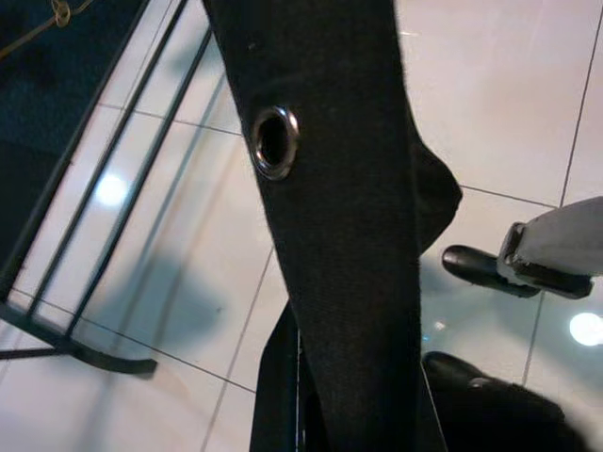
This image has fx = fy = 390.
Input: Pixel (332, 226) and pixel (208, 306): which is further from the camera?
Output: pixel (208, 306)
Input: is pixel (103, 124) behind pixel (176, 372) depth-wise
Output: yep
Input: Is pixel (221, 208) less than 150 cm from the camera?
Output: yep
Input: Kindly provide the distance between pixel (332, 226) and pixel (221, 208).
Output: 84.3 cm
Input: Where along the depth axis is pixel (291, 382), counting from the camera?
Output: 7.1 cm
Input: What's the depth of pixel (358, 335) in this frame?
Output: 6.2 cm
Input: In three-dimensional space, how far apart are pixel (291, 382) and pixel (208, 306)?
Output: 80.2 cm
